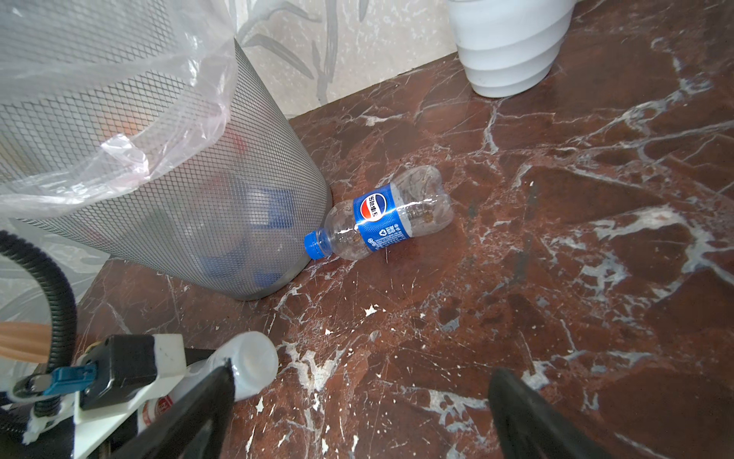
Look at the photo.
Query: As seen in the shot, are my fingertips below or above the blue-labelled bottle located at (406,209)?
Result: below
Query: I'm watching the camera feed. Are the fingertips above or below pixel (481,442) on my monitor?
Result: above
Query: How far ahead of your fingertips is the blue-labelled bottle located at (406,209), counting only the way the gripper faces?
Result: ~0.156 meters
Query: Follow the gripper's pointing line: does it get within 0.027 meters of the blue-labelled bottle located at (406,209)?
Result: no
